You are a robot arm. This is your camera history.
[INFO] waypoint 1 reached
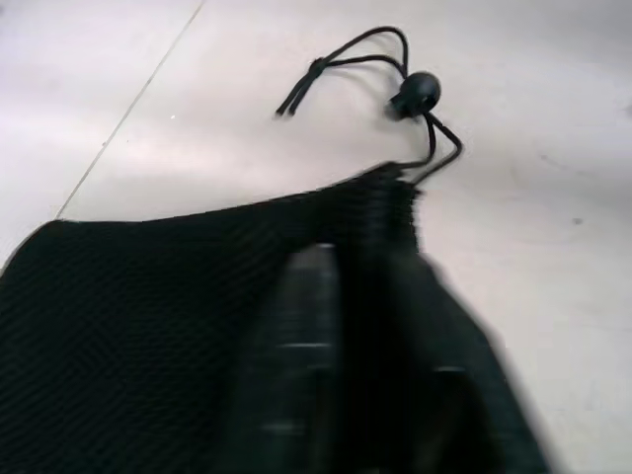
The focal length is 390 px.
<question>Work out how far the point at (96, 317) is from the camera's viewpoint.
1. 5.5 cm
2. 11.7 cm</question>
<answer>2</answer>
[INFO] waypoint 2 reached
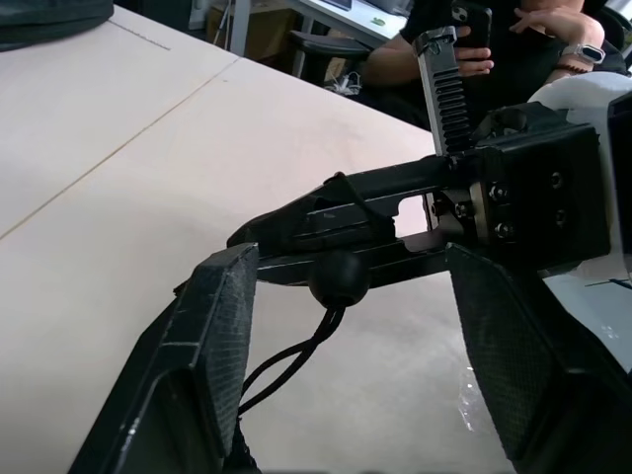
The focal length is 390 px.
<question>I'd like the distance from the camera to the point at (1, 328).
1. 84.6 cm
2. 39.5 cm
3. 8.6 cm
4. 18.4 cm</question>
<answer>4</answer>
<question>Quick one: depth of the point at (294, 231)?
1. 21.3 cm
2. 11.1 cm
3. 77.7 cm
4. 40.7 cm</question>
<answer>2</answer>
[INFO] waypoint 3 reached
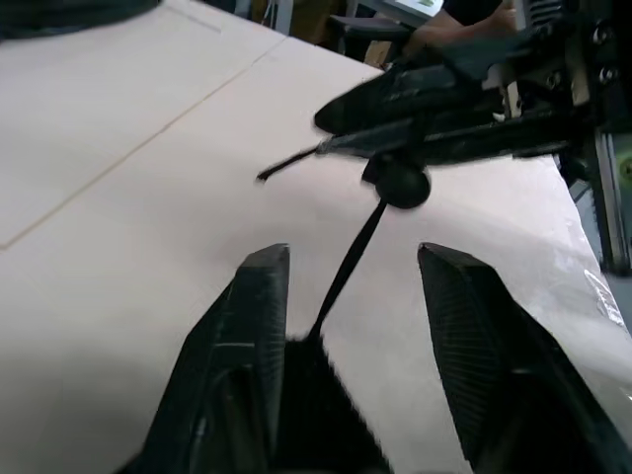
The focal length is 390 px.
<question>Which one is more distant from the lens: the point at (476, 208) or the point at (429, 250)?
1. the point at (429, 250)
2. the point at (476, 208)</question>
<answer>2</answer>
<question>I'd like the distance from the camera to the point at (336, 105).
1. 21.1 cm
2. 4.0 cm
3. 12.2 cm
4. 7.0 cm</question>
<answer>3</answer>
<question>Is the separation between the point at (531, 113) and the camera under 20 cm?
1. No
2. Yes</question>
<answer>2</answer>
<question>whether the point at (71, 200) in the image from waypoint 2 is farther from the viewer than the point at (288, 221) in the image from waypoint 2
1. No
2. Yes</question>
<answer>2</answer>
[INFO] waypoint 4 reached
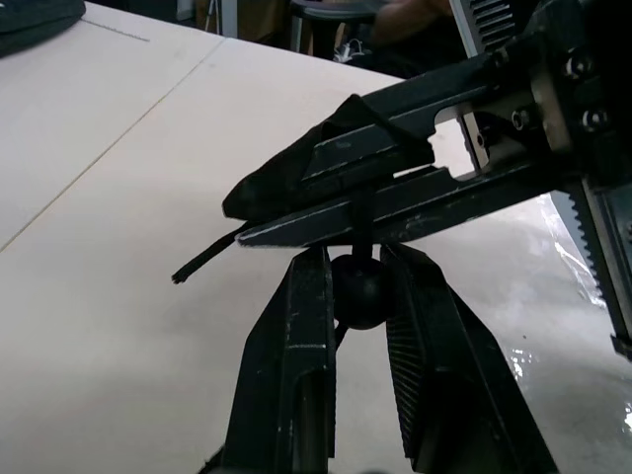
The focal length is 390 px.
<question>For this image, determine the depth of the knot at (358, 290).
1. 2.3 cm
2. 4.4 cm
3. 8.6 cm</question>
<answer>3</answer>
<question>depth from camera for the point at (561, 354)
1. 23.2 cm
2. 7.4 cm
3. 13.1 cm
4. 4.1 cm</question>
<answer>1</answer>
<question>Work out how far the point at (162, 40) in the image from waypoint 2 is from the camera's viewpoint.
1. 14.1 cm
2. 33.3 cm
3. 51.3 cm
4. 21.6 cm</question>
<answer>3</answer>
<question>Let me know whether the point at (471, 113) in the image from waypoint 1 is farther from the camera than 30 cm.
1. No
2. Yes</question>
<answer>1</answer>
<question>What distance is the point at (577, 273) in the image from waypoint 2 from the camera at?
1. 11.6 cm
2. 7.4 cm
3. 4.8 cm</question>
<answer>1</answer>
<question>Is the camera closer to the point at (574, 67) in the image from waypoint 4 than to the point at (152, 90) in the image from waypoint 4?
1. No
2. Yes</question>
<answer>2</answer>
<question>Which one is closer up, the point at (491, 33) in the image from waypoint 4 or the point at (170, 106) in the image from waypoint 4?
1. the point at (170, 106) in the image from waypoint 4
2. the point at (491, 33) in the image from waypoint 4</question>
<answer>2</answer>
